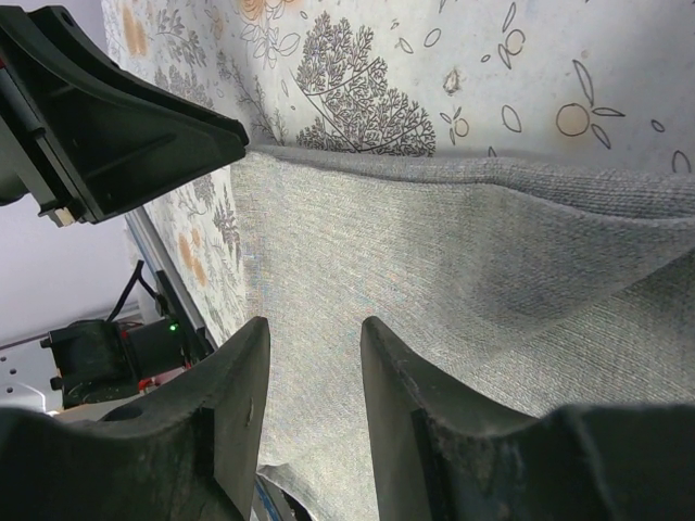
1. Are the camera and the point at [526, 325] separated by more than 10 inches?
no
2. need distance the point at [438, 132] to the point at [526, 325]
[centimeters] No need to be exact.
7 centimeters
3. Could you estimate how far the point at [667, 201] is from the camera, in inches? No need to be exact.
4 inches
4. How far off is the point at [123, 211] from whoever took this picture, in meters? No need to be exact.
0.24 meters
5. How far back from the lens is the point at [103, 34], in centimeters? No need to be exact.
56 centimeters
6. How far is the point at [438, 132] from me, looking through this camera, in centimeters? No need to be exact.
16 centimeters
